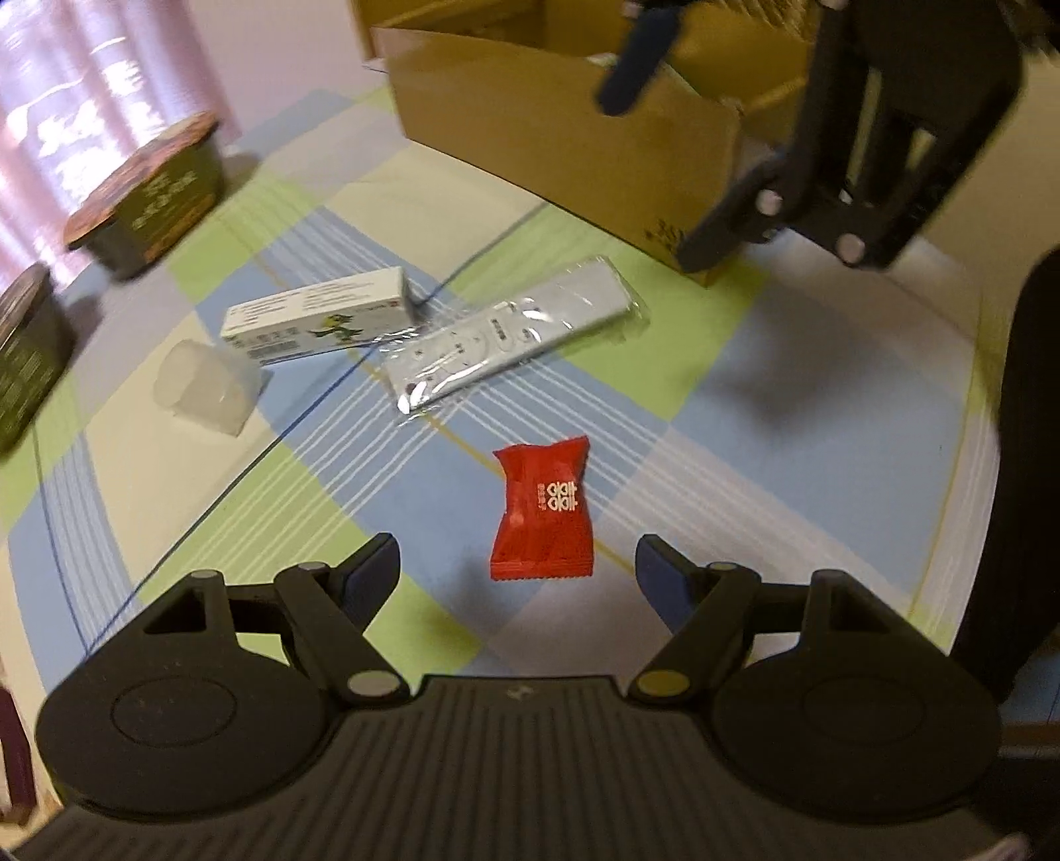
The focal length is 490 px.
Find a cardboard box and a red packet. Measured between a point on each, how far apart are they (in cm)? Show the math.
Cardboard box: at (358, 309), depth ~ 27.0 cm
Red packet: at (546, 530), depth ~ 22.5 cm
Difference in the image plane ~ 15.7 cm
Depth difference = 27.0 - 22.5 = 4.5 cm
Total distance = sqrt(difference in the image plane**2 + depth difference**2) = sqrt(15.7**2 + 4.5**2) = 16.3 cm
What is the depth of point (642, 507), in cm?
23.4
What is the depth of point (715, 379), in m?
0.26
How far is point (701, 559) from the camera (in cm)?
21.8
